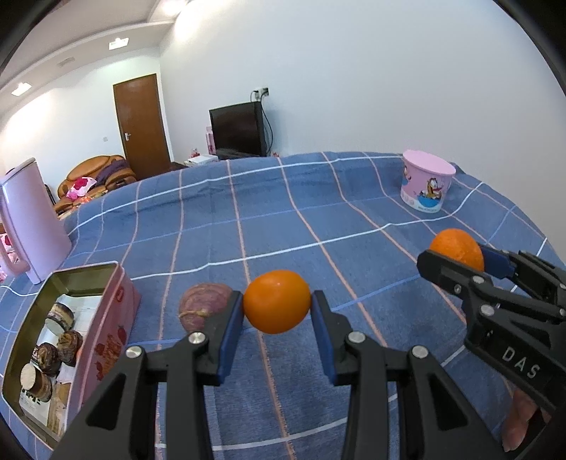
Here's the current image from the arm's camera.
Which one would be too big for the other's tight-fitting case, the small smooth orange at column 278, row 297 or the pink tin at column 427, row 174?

The pink tin

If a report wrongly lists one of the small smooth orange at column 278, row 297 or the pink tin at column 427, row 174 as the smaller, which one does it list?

The pink tin

